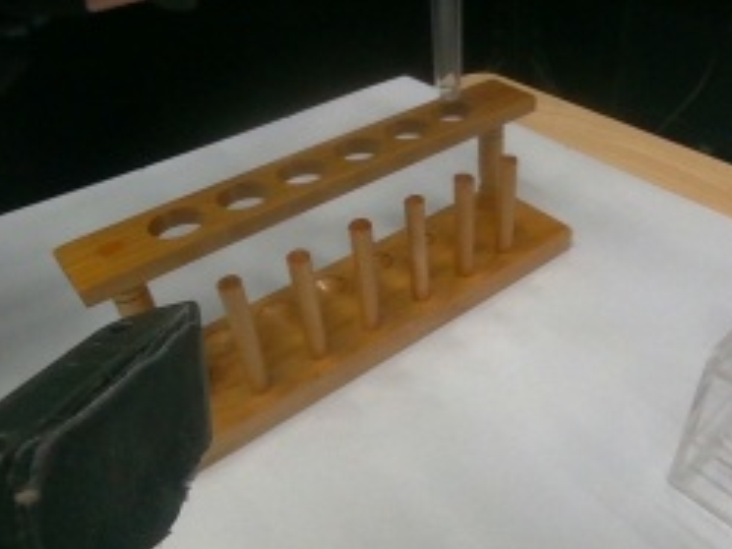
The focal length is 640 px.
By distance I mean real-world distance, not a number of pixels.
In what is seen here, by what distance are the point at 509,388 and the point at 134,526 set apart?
0.238 m

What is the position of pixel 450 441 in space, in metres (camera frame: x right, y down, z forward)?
(0.037, 0.072, 0.273)

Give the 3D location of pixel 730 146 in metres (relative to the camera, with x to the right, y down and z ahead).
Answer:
(0.896, -0.317, 1.479)

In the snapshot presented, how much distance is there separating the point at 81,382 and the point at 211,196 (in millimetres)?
224

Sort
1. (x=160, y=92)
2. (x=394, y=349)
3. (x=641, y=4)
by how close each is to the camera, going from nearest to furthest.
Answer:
1. (x=394, y=349)
2. (x=160, y=92)
3. (x=641, y=4)

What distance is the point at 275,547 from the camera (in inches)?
9.66

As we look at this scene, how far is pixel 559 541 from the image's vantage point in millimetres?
229

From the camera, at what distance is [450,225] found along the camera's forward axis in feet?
1.224

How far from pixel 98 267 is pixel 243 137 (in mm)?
295

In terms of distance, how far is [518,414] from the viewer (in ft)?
0.912

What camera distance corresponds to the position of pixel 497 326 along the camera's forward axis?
325 millimetres

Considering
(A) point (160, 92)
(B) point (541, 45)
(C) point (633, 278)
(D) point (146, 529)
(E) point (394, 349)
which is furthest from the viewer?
(B) point (541, 45)

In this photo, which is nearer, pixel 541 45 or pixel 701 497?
pixel 701 497

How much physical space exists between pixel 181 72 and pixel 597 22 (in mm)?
1040

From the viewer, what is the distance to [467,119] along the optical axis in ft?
1.067

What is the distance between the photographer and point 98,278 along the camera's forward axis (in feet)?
0.817

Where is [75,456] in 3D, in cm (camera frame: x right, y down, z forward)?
(-2.7, 1.7, 6.4)

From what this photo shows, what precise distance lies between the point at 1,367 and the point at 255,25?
0.682 metres

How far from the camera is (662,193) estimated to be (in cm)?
40.4

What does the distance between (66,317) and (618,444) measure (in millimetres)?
296

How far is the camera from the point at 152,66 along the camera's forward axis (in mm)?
769

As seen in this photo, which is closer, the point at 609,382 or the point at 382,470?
the point at 382,470

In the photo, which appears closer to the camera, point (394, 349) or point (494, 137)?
point (394, 349)
